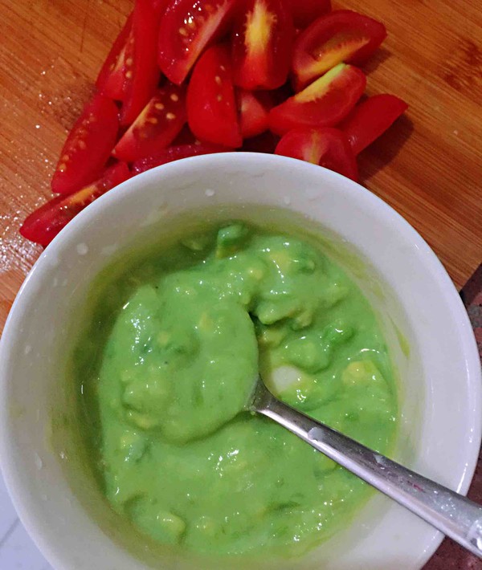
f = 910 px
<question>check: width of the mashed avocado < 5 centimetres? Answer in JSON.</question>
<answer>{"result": false}</answer>
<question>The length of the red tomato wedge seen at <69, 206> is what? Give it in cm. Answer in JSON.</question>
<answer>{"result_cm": 3.4}</answer>
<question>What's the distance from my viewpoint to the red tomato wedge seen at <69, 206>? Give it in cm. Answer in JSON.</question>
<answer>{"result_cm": 24.7}</answer>
